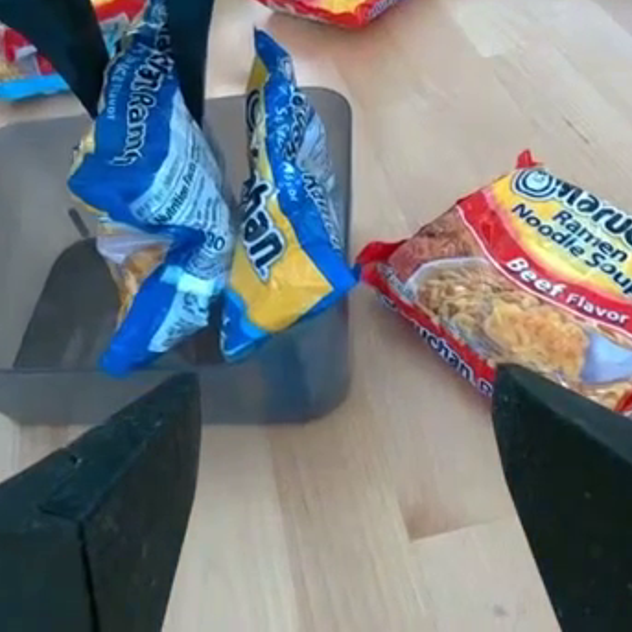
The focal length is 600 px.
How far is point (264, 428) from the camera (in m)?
0.266
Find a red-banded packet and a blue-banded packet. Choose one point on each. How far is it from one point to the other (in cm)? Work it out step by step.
Red-banded packet: at (538, 280), depth ~ 25.2 cm
Blue-banded packet: at (146, 174), depth ~ 18.6 cm
Offset in the image plane ~ 15.3 cm
Depth offset = 25.2 - 18.6 = 6.6 cm
Straight-line distance = sqrt(offset in the image plane**2 + depth offset**2) = sqrt(15.3**2 + 6.6**2) = 16.7 cm
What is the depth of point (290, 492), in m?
0.246
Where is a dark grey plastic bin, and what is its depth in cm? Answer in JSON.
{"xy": [11, 339], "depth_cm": 32.2}
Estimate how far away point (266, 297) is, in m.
0.192
